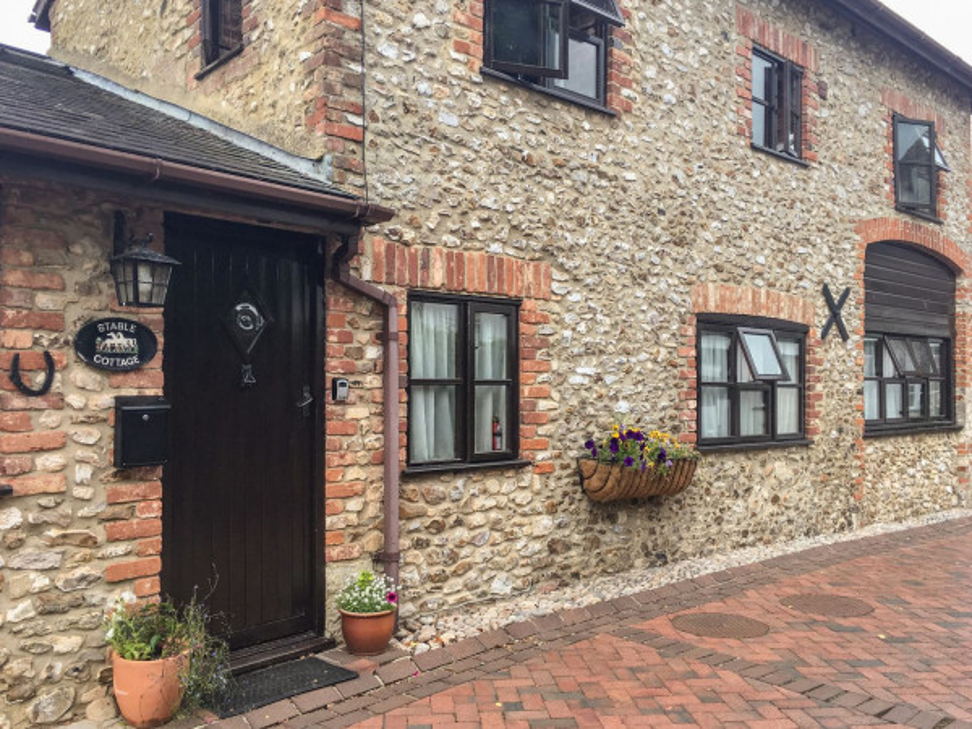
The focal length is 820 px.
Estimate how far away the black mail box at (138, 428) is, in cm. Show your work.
Edges: (142, 396), (142, 467)
Physical size ~ 35.9 cm
Size in pixels = 467 - 396 = 71 px
Depth = focal length * physical size / size in pixels = 820 * 35.9 / 71 = 414.6 cm
